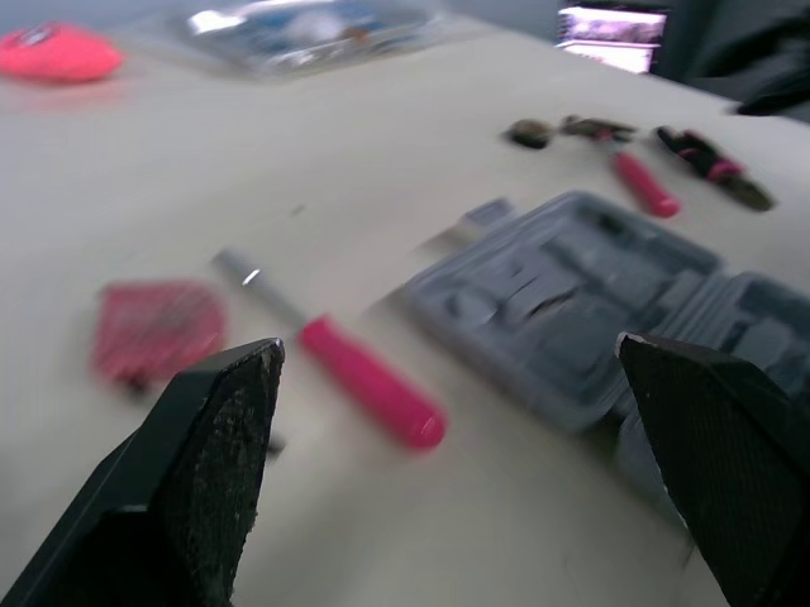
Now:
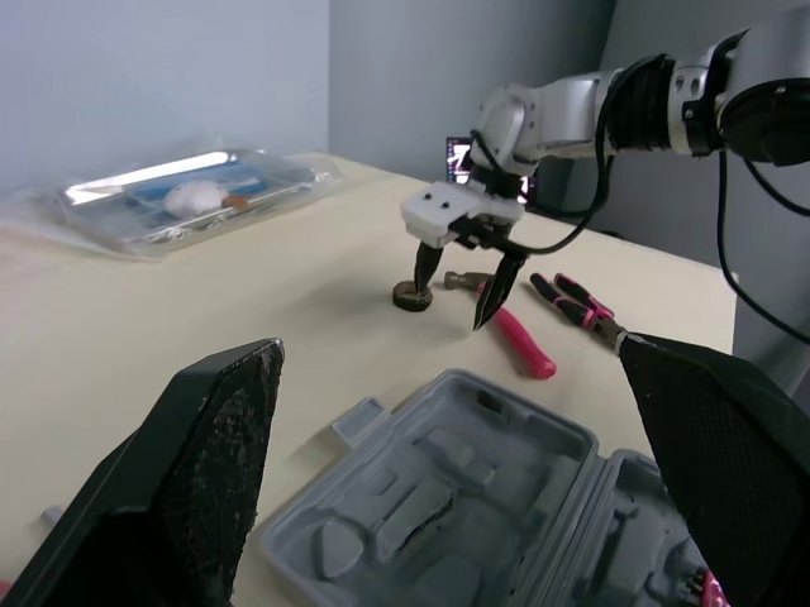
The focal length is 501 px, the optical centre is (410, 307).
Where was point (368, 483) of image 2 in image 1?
[497, 267]
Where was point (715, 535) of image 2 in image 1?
on the gripper
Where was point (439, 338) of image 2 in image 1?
[559, 171]
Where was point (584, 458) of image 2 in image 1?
[709, 274]
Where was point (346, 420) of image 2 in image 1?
[475, 214]
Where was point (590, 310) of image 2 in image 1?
[719, 164]
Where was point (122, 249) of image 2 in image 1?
[248, 70]
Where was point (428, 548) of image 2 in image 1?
[553, 320]
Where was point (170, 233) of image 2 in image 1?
[294, 57]
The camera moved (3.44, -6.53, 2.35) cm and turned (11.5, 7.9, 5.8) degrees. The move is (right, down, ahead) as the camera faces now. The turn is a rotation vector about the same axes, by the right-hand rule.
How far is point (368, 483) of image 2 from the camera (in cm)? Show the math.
Same point in image 1: (497, 267)
Lens distortion: small
Without the rotation = (497, 267) rotated by (-11.5, -7.9, -5.8) degrees = (428, 363)
Disparity in y = 363 - 483 = -120 px
Pixels from centre = 363 - 307 = 56 px
Depth = (focal length * move down - pixels from centre * move ahead) / disparity = (501 * (-6.53) - 56 * 2.35) / (-120) = (-3271.53 - 131.6) / (-120) = -3403.13 / (-120) = 28.4 cm
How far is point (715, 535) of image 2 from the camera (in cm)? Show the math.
Same point in image 1: it moves with the camera, so can't triangulate
Depth ~ 7.2 cm
